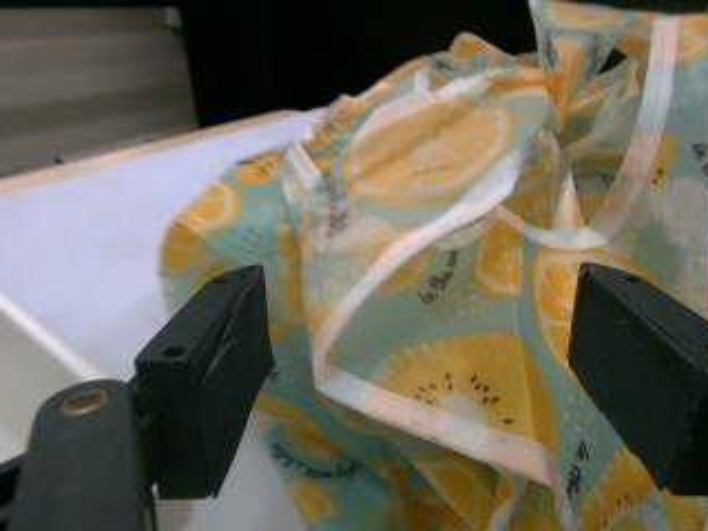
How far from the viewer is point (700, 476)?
64mm

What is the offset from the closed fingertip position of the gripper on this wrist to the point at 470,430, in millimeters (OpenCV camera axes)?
(16, 37, 14)

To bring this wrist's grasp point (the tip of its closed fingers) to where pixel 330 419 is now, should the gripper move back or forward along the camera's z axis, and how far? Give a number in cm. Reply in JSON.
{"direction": "forward", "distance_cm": 6.1}

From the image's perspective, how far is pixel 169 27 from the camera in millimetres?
1676

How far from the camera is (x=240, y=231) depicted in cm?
15.4

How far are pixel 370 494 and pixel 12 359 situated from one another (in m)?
0.13

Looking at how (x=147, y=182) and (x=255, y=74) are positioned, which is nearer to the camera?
(x=147, y=182)

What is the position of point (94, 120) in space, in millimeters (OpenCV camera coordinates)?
(-838, -468, 1568)

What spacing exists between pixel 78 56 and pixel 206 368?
1720mm

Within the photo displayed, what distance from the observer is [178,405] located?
0.07 metres

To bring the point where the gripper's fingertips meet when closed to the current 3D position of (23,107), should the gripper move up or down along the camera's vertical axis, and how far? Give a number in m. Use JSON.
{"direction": "up", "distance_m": 0.454}

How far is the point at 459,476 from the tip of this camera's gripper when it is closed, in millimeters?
68

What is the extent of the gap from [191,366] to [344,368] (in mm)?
73

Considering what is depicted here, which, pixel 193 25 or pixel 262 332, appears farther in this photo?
pixel 193 25

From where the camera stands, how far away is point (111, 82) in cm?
157.5

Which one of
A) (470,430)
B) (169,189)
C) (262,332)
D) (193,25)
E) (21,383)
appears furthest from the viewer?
(193,25)

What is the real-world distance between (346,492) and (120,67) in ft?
5.74

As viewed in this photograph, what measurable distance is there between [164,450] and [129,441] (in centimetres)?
1.3

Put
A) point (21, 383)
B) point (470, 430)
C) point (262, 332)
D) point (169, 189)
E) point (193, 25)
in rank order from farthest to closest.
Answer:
point (193, 25) → point (169, 189) → point (21, 383) → point (470, 430) → point (262, 332)

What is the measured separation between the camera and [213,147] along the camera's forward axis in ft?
1.63

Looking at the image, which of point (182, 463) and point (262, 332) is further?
point (262, 332)

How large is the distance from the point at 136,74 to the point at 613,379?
6.108 feet

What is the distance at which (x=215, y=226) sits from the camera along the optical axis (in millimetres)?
154

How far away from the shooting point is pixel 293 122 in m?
0.58

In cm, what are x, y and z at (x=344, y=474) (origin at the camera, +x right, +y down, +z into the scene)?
(-0.4, 8.2, 18.8)

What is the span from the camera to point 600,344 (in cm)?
8.3

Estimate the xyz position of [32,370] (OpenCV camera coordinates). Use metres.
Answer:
(-0.102, 0.033, 0.154)
